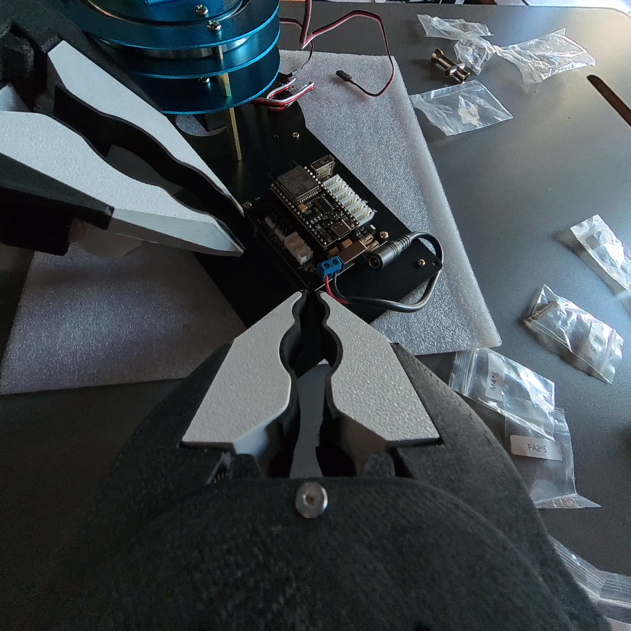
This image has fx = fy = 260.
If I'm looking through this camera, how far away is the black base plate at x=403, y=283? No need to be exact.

17 cm.

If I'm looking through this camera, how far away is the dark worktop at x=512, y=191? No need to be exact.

23 cm.

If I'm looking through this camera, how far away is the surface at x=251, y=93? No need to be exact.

16 cm.

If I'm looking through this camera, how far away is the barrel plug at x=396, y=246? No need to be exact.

16 cm.

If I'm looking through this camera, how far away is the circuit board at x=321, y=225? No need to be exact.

14 cm.

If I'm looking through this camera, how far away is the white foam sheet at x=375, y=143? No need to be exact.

23 cm.

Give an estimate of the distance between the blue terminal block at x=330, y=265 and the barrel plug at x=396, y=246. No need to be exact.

5 cm.

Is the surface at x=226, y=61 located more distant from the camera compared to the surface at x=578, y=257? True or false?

False.

